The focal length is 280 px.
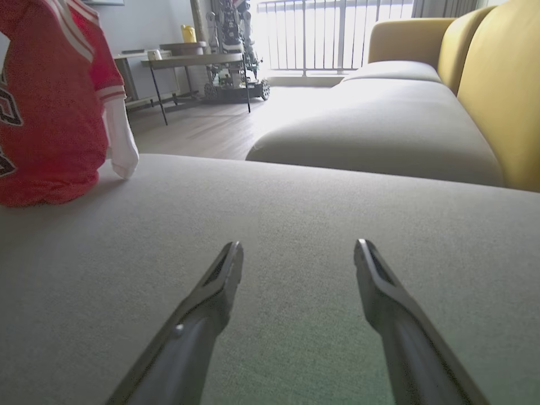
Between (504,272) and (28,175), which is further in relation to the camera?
(28,175)

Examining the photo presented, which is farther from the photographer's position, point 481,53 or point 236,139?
point 236,139

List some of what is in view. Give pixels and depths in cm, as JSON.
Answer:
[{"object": "red jersey", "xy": [45, 112], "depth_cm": 34.6}]

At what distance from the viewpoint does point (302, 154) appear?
1.971 ft

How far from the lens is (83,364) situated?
183mm

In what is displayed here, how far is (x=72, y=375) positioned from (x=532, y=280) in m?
0.324

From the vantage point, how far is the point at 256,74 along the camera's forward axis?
278.8 cm

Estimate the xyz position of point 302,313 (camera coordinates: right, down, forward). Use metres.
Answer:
(0.023, 0.076, 0.190)

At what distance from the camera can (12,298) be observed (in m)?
0.241

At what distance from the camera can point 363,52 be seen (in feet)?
10.374

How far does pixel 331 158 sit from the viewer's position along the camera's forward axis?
1.886 ft

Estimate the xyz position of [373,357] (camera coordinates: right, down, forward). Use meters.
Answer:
(0.061, 0.092, 0.159)

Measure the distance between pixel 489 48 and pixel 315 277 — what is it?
38.74 inches

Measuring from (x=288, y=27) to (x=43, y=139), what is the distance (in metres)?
3.662

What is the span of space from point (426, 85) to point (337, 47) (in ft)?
8.382

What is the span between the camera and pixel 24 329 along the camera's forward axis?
213mm

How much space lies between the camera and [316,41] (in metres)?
3.296

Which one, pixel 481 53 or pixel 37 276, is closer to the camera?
pixel 37 276
